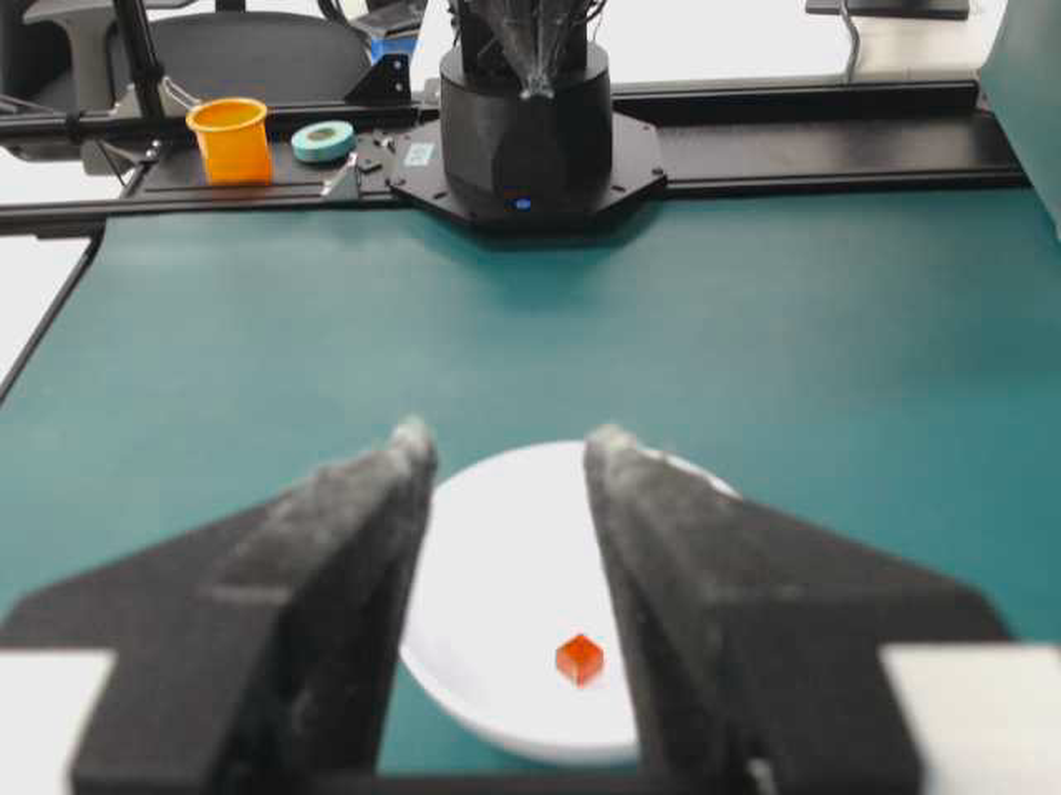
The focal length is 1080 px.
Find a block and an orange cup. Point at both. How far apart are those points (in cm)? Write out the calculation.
Block: at (579, 658), depth ≈ 43.3 cm
Orange cup: at (232, 139), depth ≈ 78.5 cm
Gap across the image ≈ 37.9 cm
Depth gap = 78.5 − 43.3 = 35.2 cm
Distance = √(gap across the image² + depth gap²) = √(37.9² + 35.2²) = 51.7 cm
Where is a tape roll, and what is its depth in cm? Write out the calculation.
Location: (325, 139)
Opposite edges: (292, 141), (355, 141)
Apparent size = 355 − 292 = 63 px
True size ≈ 4.9 cm
Depth = focal length × true size ÷ apparent size = 1080 × 4.9 ÷ 63 = 84.0 cm
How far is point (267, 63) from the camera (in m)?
1.53
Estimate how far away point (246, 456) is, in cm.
57.1
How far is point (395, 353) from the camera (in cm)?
64.3
